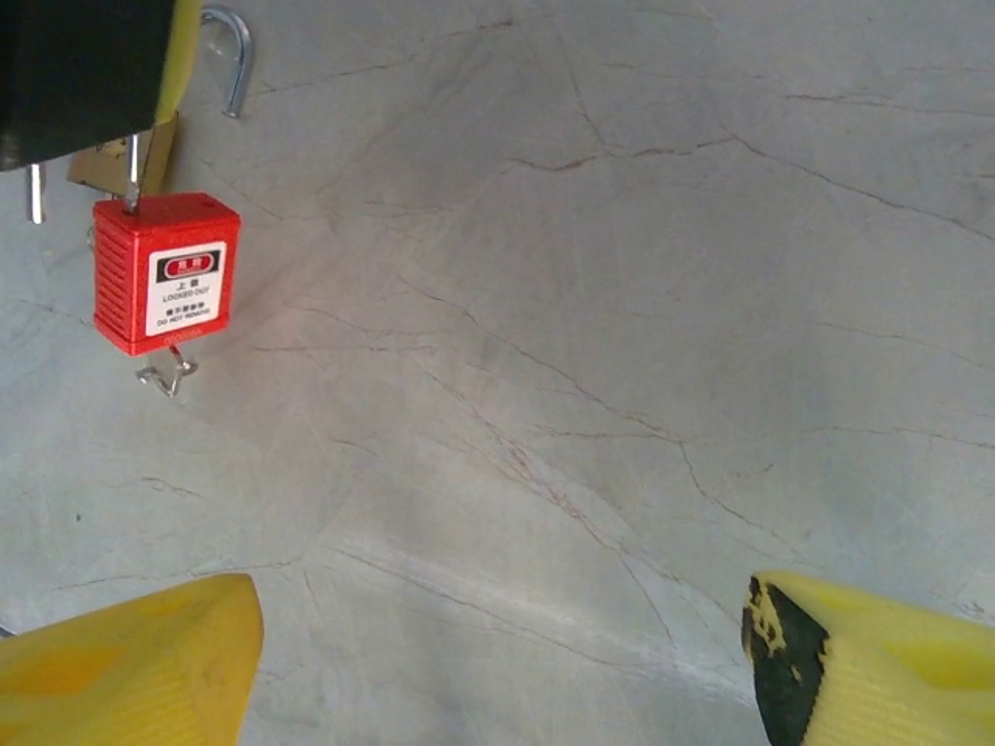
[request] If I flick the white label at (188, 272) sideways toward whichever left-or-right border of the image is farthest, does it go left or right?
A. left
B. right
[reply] B
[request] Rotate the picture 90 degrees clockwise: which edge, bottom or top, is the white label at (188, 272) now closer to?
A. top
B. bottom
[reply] A
